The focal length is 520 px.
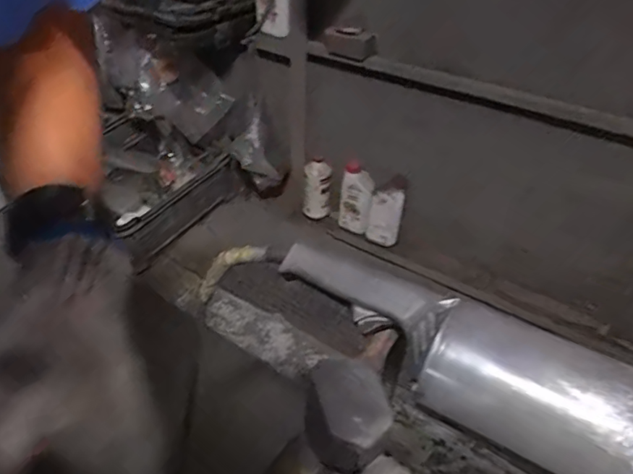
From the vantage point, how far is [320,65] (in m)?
1.418

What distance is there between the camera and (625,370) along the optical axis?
1.327ft

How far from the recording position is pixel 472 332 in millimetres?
433

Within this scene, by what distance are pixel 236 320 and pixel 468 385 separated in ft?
3.652

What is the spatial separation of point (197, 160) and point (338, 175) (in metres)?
0.563

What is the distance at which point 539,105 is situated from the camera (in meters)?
1.095

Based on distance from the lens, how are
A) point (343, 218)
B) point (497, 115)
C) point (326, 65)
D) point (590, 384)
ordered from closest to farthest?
1. point (590, 384)
2. point (497, 115)
3. point (326, 65)
4. point (343, 218)

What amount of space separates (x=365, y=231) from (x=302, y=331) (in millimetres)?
371

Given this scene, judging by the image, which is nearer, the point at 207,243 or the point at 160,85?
the point at 160,85

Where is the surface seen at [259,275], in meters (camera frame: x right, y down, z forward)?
(-0.171, 0.115, 1.523)

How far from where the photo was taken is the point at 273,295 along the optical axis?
1491mm

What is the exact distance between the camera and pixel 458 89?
1.231m

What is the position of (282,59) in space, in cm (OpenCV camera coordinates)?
(-9.5, -48.9, 141.7)

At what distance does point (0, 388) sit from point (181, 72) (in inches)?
56.09

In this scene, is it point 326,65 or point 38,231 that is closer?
point 38,231

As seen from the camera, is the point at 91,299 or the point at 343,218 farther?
the point at 343,218

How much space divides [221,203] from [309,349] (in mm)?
726

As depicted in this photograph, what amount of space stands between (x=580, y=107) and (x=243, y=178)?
3.525 feet

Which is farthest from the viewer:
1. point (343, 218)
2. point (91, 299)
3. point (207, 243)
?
point (207, 243)

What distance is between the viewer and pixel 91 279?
25.4 centimetres

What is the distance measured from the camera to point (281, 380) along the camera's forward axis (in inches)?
53.49

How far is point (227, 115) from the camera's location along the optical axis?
5.241 feet

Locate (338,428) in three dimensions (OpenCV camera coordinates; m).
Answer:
(0.015, 0.141, 0.383)
